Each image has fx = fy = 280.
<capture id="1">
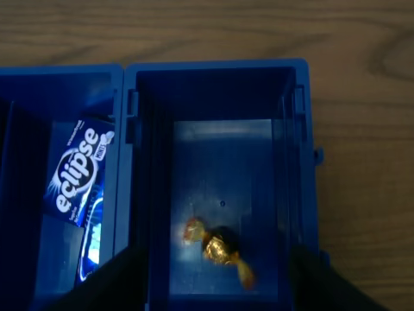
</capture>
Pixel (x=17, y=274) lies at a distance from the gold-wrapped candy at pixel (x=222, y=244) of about 0.143 metres.
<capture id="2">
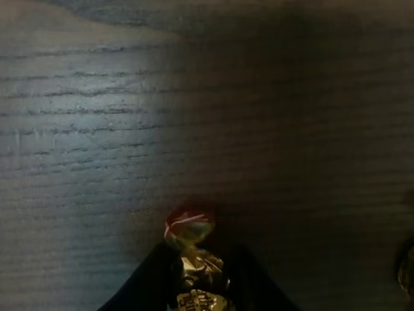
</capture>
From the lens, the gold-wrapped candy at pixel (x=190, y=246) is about 0.086 metres away.
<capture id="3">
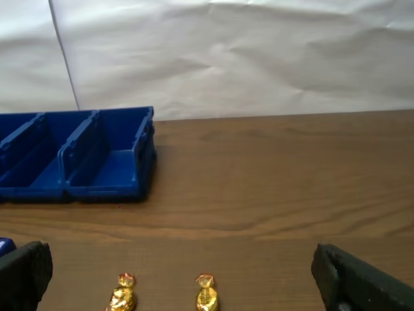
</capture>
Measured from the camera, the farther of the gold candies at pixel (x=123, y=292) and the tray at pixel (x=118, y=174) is the tray.
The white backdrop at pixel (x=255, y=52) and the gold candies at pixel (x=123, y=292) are 0.470 metres apart.
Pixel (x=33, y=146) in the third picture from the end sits 0.219 metres from the camera.
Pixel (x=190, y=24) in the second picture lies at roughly 0.086 metres from the camera.
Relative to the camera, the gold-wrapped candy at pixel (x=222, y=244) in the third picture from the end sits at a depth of 0.203 metres.
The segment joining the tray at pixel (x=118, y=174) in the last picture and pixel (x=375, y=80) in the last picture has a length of 0.527 metres.
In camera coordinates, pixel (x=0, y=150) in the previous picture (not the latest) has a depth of 0.090 metres.
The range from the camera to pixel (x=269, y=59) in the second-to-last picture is 0.090 metres.
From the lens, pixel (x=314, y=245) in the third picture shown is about 0.315 metres away.
